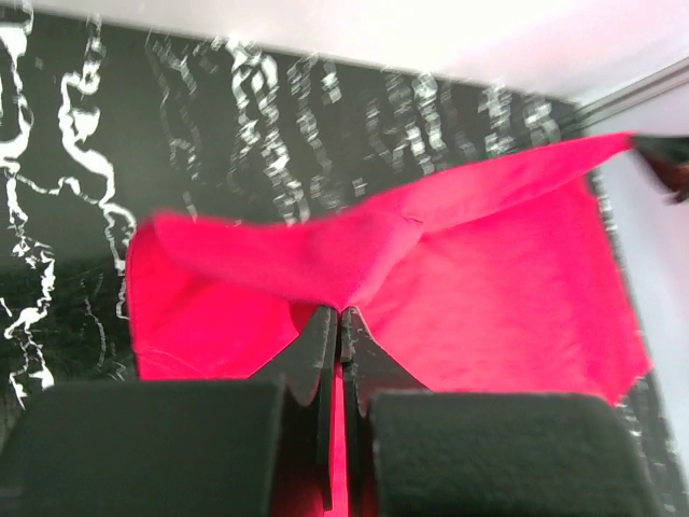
(1) How far back is the surface at column 544, row 261 relative to the surface at column 39, row 167, as seen by the camera? Answer in inches.
Solution: about 11.4 inches
(2) Need the farther of the surface at column 174, row 134 and the surface at column 660, row 124 from the camera.
Solution: the surface at column 660, row 124
(3) Let me know the depth of the surface at column 450, row 17. Answer in inches.
Solution: about 15.4 inches
(4) distance camera the surface at column 92, row 337
Answer in inches.
Solution: about 10.0 inches
